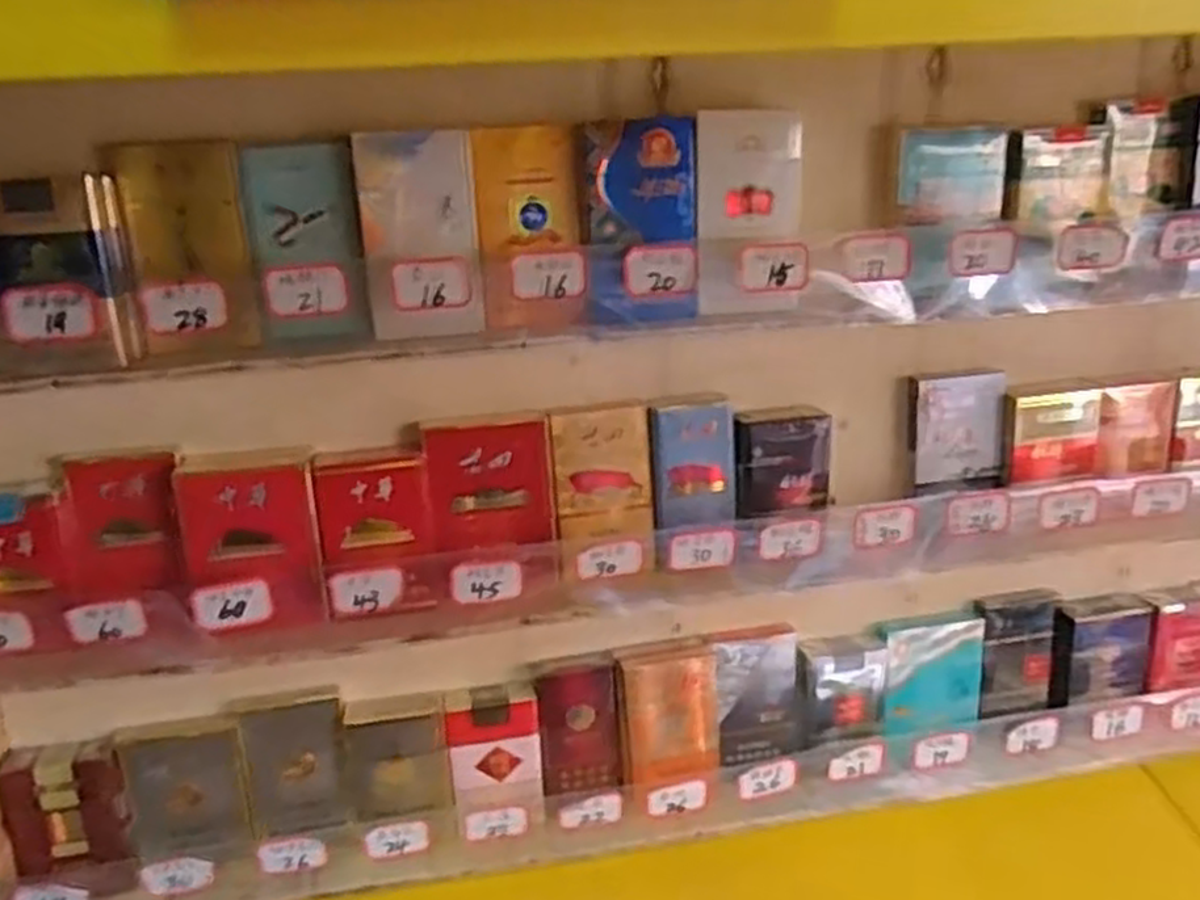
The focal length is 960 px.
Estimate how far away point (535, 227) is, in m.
0.476
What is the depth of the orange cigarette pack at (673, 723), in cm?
56.7
